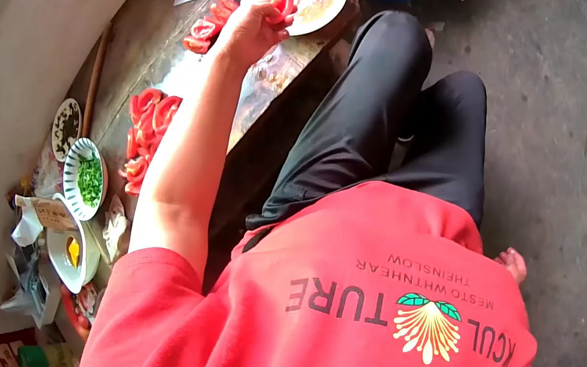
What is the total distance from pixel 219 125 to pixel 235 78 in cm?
6.3

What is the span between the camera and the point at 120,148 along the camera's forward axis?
0.634 metres

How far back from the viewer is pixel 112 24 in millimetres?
671

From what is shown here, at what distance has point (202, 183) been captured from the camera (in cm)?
31.2

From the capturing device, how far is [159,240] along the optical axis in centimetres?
25.4

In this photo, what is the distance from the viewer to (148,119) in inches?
22.12

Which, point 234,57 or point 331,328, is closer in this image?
point 331,328

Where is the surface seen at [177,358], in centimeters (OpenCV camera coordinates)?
(-7.0, 10.7, 15.0)

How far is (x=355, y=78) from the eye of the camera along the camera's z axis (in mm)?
365

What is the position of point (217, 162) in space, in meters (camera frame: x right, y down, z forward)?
(-0.086, -0.023, 0.334)

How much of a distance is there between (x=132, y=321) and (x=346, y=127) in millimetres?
316

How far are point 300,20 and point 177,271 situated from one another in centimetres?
43.2

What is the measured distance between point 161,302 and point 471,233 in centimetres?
39.2

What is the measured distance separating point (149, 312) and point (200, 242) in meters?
0.123

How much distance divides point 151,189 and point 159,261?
3.83 inches

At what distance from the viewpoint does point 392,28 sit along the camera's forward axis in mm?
332

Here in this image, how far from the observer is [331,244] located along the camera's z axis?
0.739 ft

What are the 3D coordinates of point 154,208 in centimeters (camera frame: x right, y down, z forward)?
(-14.1, 2.8, 28.2)

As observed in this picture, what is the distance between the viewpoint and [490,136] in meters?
0.870
